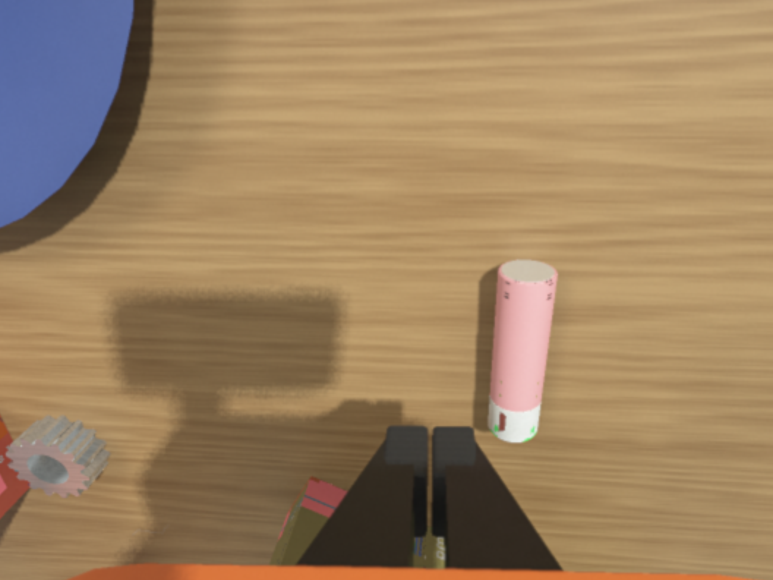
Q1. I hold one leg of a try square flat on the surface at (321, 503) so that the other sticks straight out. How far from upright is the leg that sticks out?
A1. 90 degrees

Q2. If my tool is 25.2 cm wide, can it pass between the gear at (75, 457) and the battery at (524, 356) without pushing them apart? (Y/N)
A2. N

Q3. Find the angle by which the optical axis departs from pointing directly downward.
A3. 28 degrees

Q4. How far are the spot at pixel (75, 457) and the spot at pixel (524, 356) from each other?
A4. 14.8 cm

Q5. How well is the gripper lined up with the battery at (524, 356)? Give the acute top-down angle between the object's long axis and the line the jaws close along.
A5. 89 degrees

